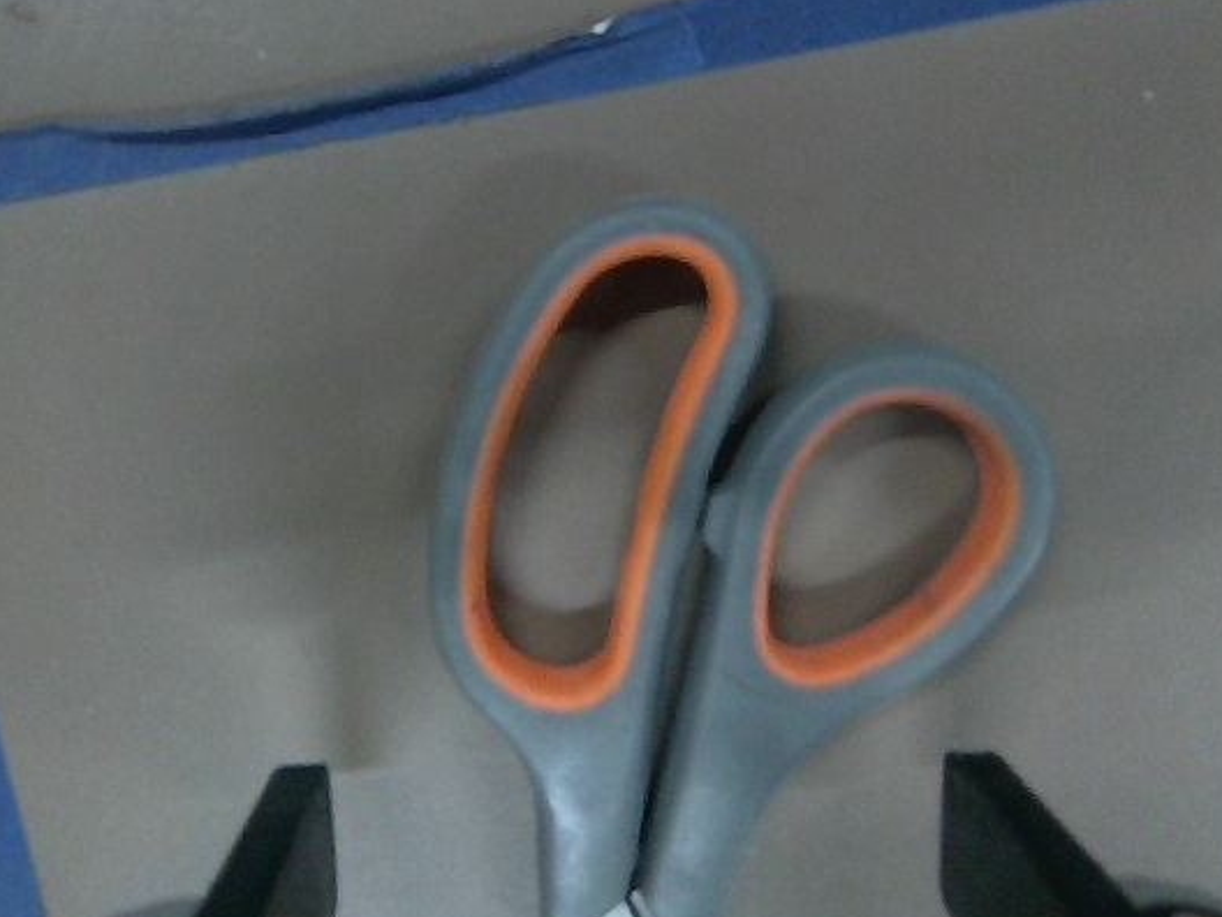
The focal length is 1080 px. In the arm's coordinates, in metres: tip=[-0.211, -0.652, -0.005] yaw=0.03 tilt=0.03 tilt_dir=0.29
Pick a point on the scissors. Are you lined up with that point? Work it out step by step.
Scissors: at (651, 802)
Where the gripper would land: (630, 787)
Offset right in the picture ≈ 0.002 m
Offset up in the picture ≈ 0.003 m
Picture right, in the arm's axes = (cos(yaw), sin(yaw)) = (cos(0.03), sin(0.03)) = (1.000, 0.030)
Picture up, in the arm's axes = (-sin(yaw), cos(yaw)) = (-0.030, 1.000)
Move = offset right * picture right + offset up * picture up = 0.002 * (1.000, 0.030) + 0.003 * (-0.030, 1.000) = (0.002, 0.003) m
Target = tip + move = (-0.211, -0.652) + (0.002, 0.003) = (-0.209, -0.649) m
Distance to move = sqrt(0.002^2 + 0.003^2) = 0.004 m
Lined up (within 0.02 m)? 0.004 < 0.02, so yes
